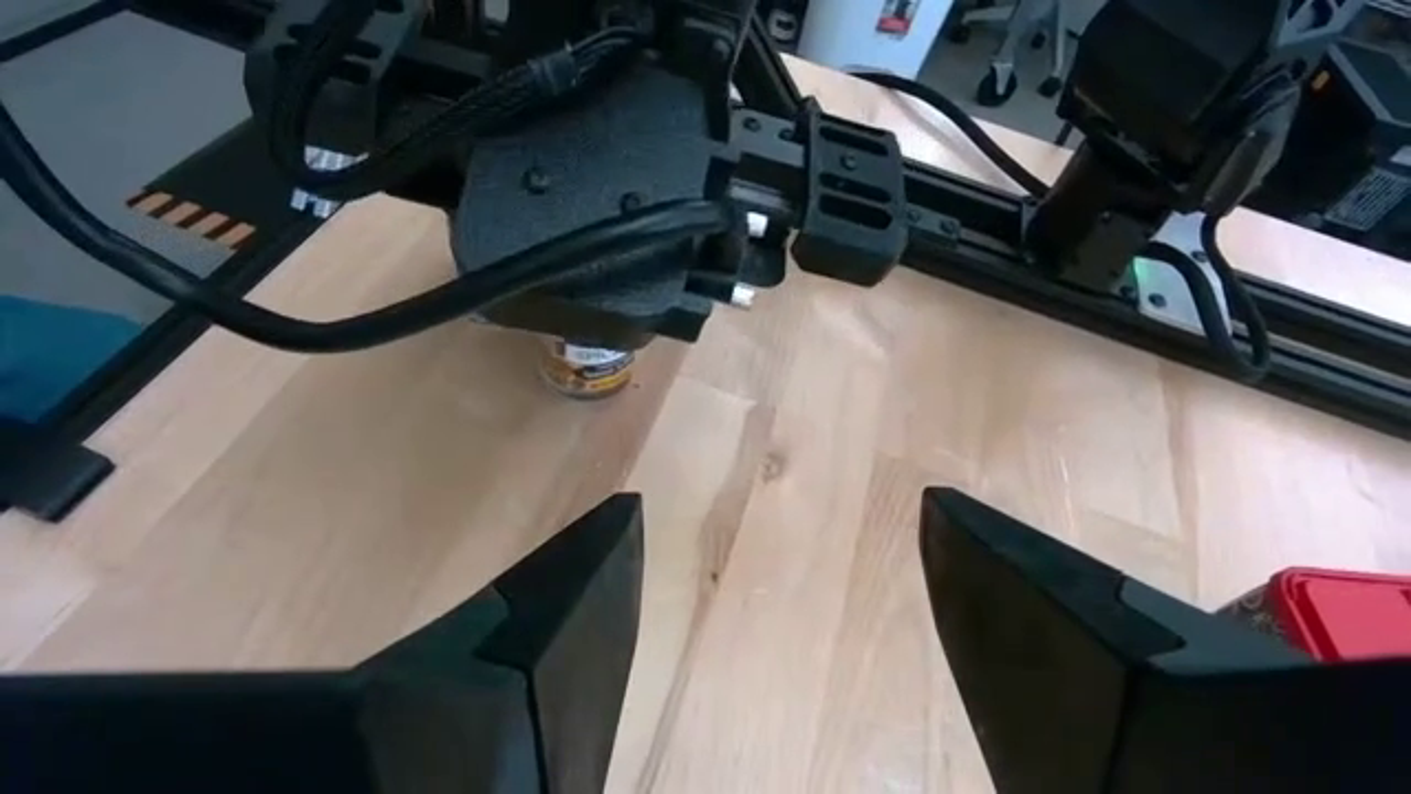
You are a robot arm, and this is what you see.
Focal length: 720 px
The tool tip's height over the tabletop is 6 inches.
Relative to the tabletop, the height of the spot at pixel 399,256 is 0 inches.
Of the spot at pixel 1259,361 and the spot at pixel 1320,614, the spot at pixel 1320,614 is higher.
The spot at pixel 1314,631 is 3 inches above the tabletop.
